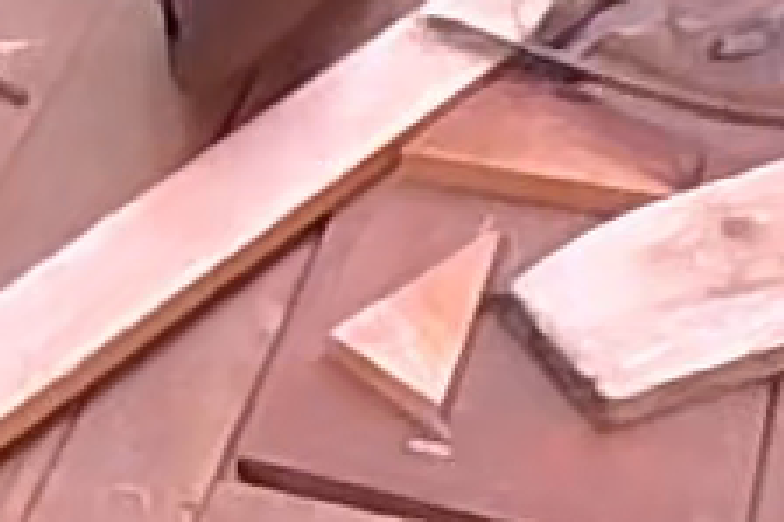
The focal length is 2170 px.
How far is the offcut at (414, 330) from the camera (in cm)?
88.8
